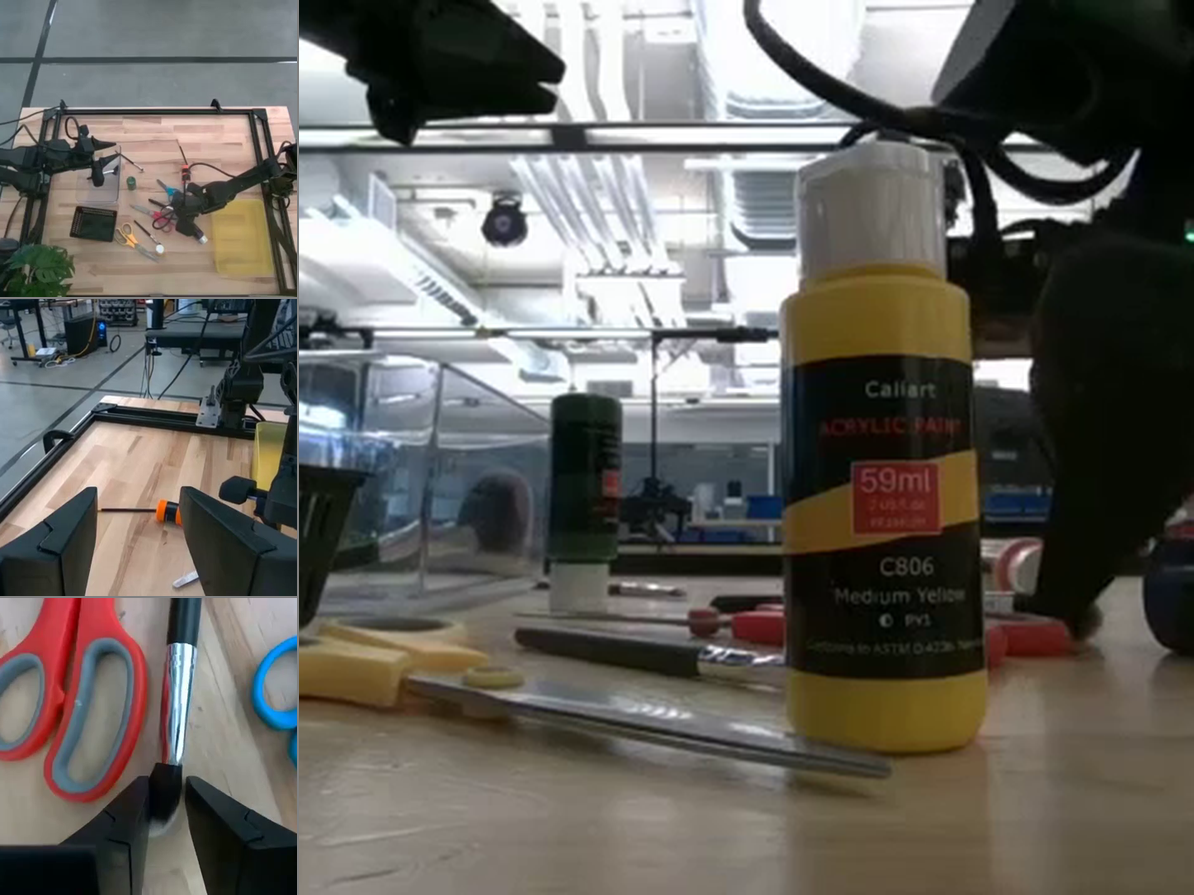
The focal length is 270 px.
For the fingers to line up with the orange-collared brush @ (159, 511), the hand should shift 60 mm right.
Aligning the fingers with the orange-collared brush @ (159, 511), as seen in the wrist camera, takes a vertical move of 191 mm down.
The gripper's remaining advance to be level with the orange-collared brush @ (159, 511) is 285 mm.
